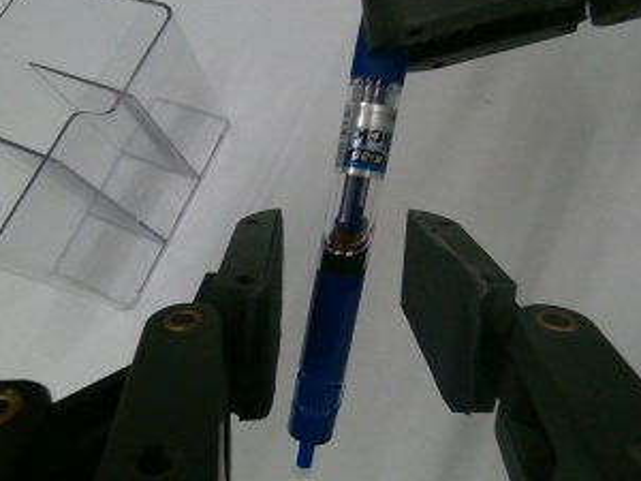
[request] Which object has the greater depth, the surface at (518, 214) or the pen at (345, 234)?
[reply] surface at (518, 214)
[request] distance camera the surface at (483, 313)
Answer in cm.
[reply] 7.6
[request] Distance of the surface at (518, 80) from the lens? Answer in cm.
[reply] 26.4
